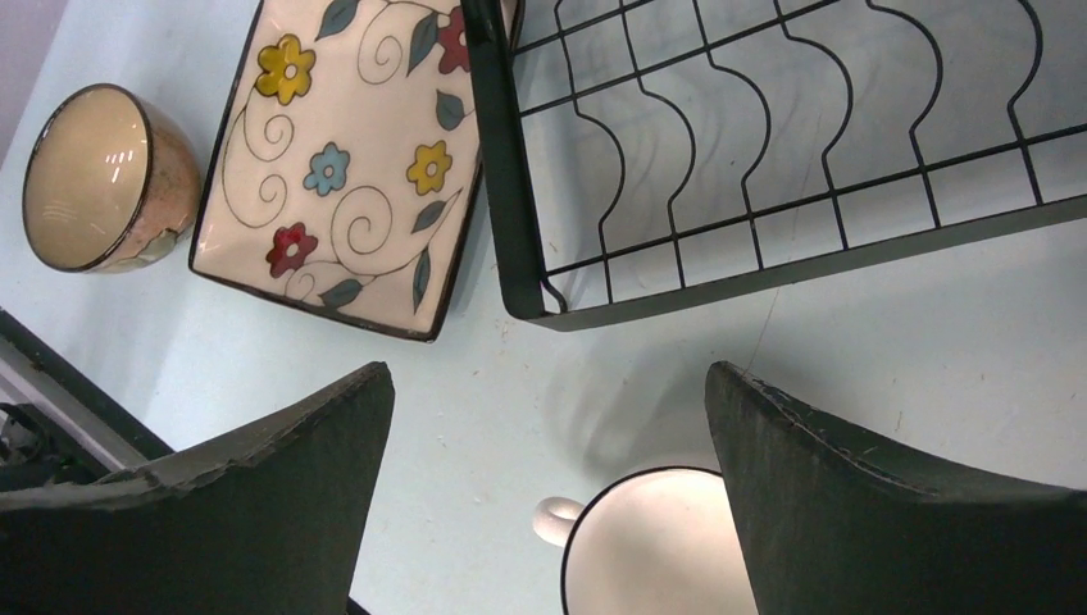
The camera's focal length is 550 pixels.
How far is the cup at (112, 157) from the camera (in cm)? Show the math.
Real size ≈ 12.7 cm
Edge pixels: (112, 85), (112, 272)
Apparent size = 272 - 85 = 187 px
Depth = focal length × real size / apparent size = 550 × 12.7 / 187 = 37.4 cm
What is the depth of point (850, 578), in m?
0.077
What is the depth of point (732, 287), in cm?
26.0
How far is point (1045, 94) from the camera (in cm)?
22.0
